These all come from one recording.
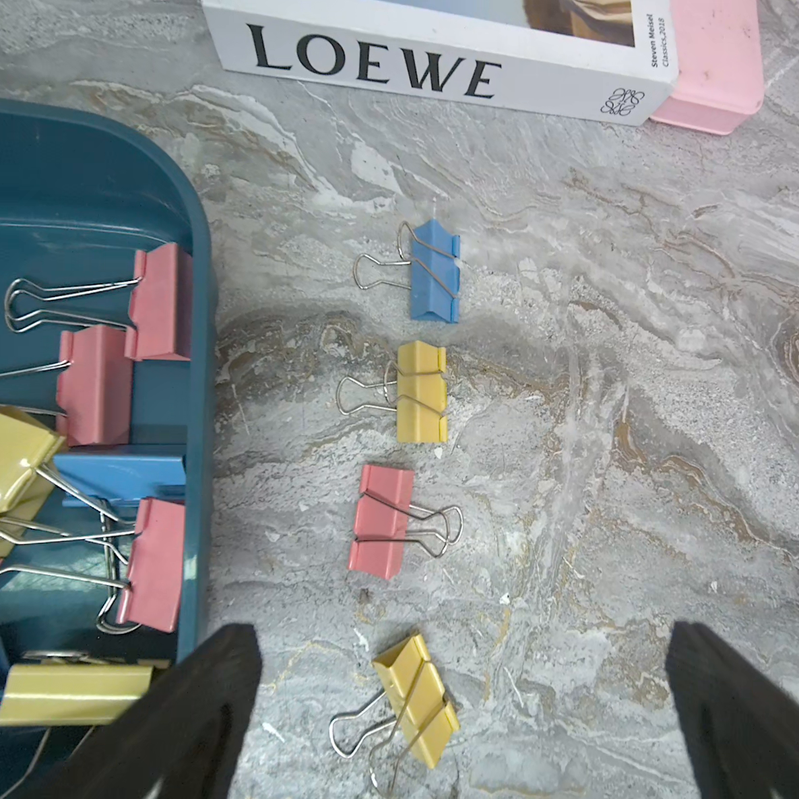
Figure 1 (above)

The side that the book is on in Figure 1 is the right.
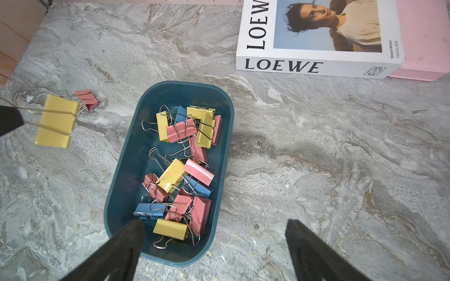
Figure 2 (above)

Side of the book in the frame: right.
